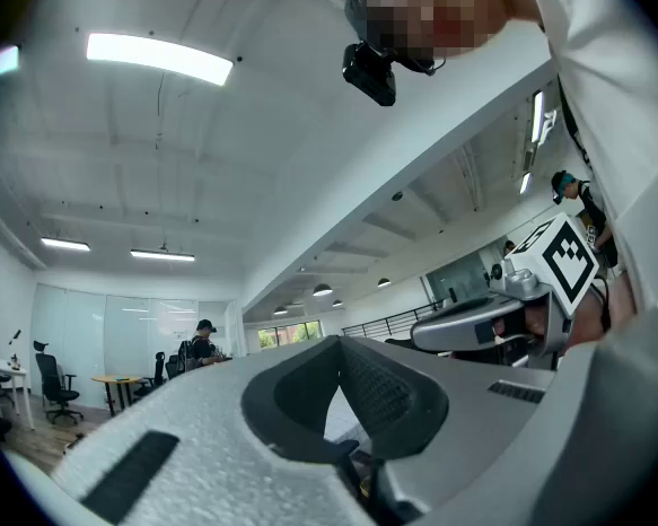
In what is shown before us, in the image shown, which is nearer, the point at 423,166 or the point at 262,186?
the point at 423,166

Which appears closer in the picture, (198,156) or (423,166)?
(423,166)

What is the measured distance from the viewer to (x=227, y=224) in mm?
3396

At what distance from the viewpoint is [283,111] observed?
1775mm

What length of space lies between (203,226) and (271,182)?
6.059 ft

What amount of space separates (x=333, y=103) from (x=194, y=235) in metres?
3.789

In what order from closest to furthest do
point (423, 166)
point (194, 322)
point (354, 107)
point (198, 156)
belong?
point (423, 166) < point (354, 107) < point (198, 156) < point (194, 322)

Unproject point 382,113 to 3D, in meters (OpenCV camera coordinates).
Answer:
(0.479, -1.381, 1.211)

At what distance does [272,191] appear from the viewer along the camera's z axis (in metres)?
3.004

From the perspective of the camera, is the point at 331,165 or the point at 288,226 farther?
the point at 288,226

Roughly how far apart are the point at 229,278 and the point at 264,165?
3.014 meters

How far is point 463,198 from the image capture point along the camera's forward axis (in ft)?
13.967

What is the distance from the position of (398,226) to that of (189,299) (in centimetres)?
631.8

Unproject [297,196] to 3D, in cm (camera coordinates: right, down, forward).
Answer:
(-44.2, -90.9, 224.3)

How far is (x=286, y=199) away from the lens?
2.520m

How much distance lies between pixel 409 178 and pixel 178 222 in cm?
412.7

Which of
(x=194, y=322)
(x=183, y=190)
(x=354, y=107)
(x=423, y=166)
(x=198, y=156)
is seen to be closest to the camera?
(x=423, y=166)

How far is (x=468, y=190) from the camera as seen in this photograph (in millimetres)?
3823

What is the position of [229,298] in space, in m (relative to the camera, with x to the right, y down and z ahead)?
(-2.497, 0.910, 3.965)

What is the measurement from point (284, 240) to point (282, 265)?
14.14 inches

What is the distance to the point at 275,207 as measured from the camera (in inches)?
110.54

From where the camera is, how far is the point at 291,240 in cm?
225.4

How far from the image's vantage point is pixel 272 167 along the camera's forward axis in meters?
2.551
